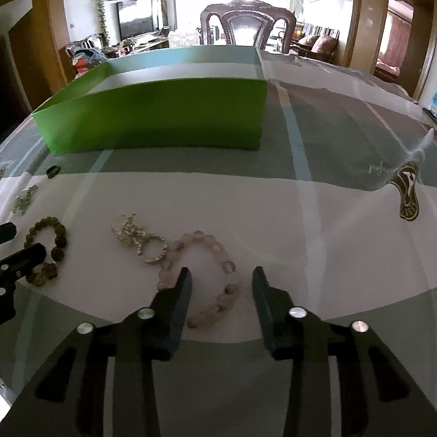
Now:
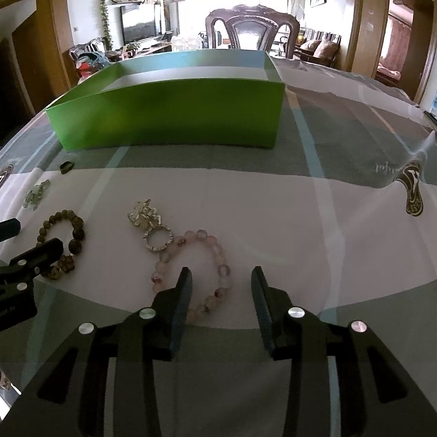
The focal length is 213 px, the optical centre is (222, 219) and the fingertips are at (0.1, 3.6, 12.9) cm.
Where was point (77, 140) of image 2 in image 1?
[63, 144]
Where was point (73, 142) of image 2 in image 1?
[59, 146]
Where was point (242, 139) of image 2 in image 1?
[225, 140]
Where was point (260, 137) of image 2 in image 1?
[243, 138]
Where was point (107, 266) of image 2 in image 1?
[86, 274]
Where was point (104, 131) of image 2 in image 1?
[89, 134]
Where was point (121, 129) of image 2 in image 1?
[106, 132]
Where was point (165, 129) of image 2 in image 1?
[147, 132]
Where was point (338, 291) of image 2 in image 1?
[317, 304]
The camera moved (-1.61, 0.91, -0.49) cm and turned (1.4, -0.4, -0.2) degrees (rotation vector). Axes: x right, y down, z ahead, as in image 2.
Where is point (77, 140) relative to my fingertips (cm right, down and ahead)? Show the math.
In image 1: (63, 144)
Lens distortion: too large to triangulate
Depth ≈ 20.8 cm
Right of the camera ≈ -18.2 cm
Down from the camera ≈ -10.0 cm
From the fingertips = (right, down, depth) - fingertips = (-18.2, -10.0, 20.8) - (0.1, 3.6, 12.9) = (-18.3, -13.6, 7.9) cm
Between the fingers? no
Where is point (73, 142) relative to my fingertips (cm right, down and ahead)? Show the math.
In image 1: (59, 146)
Lens distortion: too large to triangulate
Depth ≈ 21.1 cm
Right of the camera ≈ -19.2 cm
Down from the camera ≈ -9.9 cm
From the fingertips = (right, down, depth) - fingertips = (-19.2, -9.9, 21.1) - (0.1, 3.6, 12.9) = (-19.3, -13.5, 8.2) cm
Between the fingers? no
